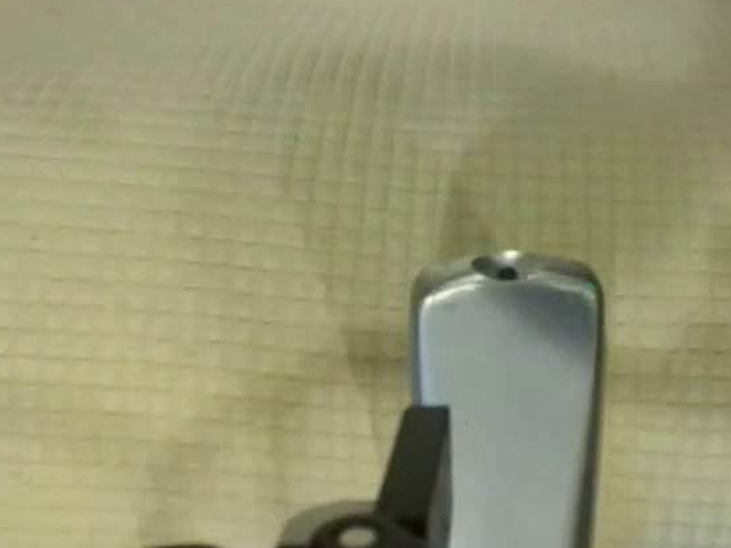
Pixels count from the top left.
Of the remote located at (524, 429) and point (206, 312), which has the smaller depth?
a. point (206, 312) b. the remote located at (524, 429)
b
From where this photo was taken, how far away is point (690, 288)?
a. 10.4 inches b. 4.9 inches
a
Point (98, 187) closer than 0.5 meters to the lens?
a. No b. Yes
b
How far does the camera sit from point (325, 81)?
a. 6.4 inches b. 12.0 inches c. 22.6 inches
b
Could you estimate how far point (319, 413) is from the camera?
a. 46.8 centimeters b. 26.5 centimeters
b
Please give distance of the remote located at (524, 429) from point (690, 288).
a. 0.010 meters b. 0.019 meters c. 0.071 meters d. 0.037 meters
c
